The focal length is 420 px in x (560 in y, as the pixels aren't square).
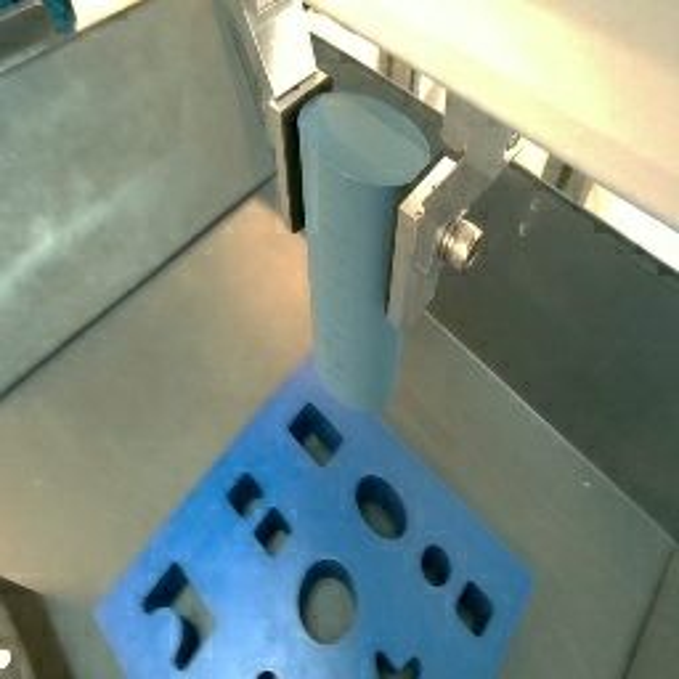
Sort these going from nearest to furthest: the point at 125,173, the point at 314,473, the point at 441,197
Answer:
1. the point at 441,197
2. the point at 314,473
3. the point at 125,173

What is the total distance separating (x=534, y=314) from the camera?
365 mm

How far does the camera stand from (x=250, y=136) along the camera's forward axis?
55.3 cm

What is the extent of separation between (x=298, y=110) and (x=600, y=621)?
37.8cm

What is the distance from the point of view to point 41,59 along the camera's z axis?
1.425 ft

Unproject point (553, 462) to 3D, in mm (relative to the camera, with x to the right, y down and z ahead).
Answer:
(209, 88, 389)

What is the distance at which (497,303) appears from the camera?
1.282ft

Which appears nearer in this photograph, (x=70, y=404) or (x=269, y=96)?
(x=269, y=96)

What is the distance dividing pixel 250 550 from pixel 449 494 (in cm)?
15.8

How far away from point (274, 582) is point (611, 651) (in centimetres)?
26.7

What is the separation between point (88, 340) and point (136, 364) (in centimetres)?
6.5

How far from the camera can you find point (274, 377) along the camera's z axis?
431mm

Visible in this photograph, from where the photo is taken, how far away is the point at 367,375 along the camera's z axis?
16.3 centimetres

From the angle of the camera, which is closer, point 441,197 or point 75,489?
point 441,197

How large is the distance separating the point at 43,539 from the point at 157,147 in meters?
0.338

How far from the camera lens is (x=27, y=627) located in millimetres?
297

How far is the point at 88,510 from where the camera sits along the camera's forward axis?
1.222ft

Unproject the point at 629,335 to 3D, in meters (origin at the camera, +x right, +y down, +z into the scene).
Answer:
(0.228, -0.002, 0.313)

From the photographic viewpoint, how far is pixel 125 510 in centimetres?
37.3

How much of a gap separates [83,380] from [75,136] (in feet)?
0.665

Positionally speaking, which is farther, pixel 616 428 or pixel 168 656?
pixel 616 428

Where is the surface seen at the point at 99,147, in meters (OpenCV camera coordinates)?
(-0.263, -0.163, 0.464)

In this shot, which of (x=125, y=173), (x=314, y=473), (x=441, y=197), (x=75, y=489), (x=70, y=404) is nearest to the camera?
(x=441, y=197)
